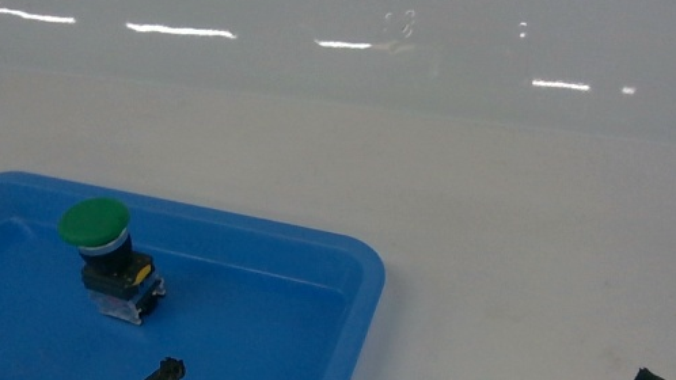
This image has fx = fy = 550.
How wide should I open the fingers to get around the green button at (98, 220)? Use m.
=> roughly 0.038 m
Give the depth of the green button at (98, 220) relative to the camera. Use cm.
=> roughly 30.0 cm
